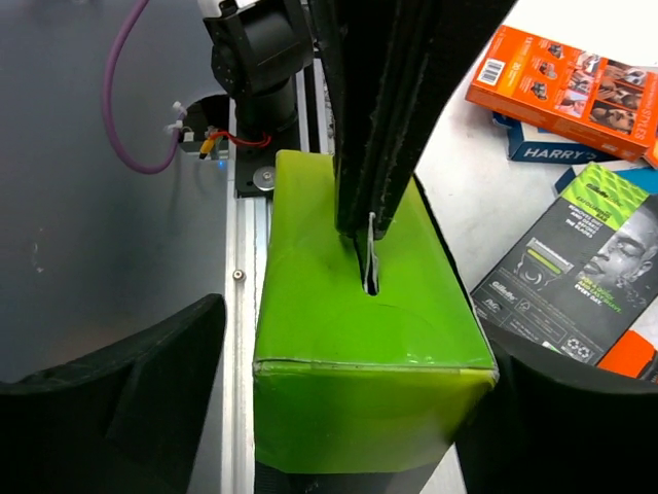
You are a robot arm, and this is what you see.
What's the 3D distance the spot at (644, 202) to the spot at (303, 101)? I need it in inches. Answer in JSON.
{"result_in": 13.5}
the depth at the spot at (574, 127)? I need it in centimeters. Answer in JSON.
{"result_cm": 38.7}
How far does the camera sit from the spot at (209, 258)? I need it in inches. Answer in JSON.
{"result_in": 15.2}
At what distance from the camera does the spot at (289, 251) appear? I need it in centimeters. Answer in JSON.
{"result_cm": 10.4}
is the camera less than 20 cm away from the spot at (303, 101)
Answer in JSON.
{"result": false}
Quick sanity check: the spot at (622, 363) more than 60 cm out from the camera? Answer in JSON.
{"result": false}
